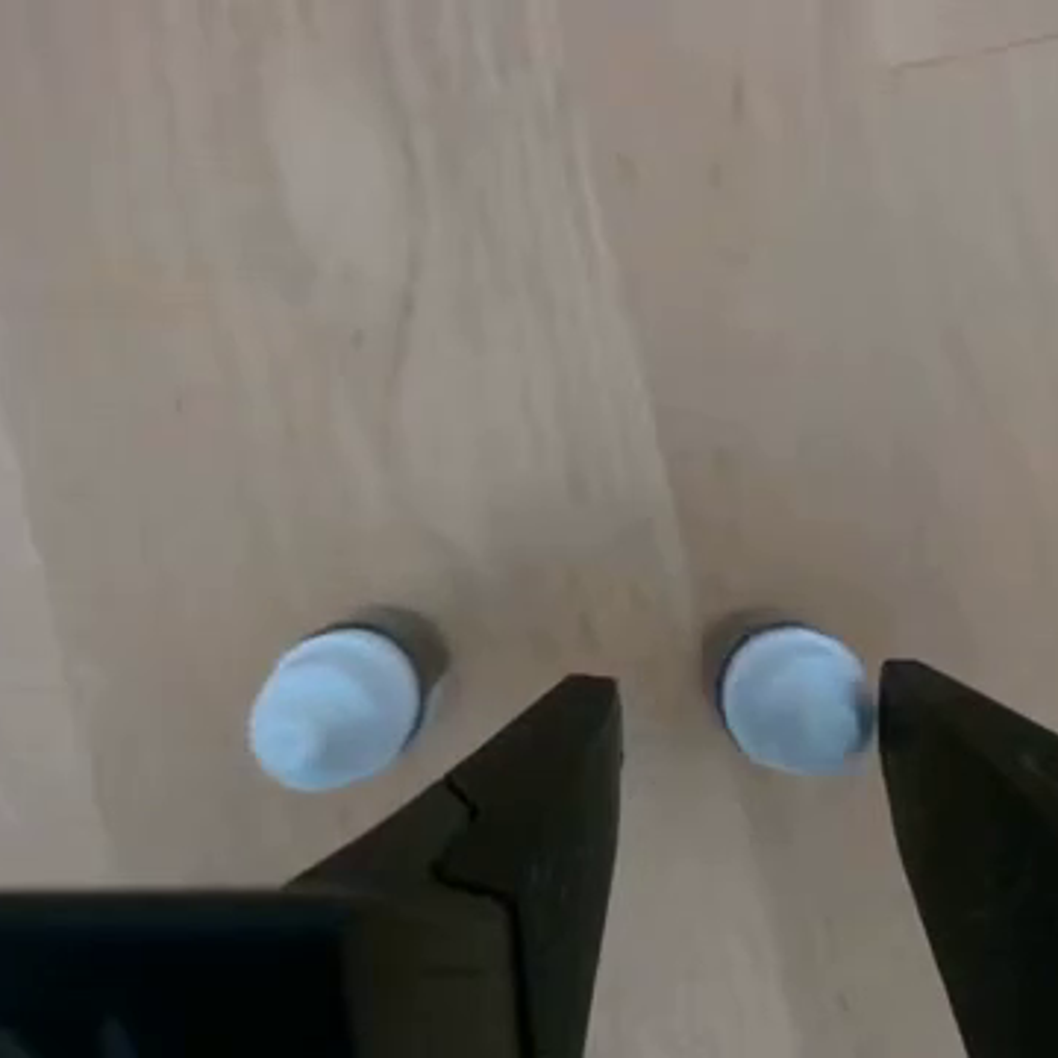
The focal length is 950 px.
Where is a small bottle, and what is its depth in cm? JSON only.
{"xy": [339, 715], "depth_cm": 9.9}
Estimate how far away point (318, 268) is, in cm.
13.6
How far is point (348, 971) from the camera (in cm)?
3.4
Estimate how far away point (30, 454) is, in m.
0.134
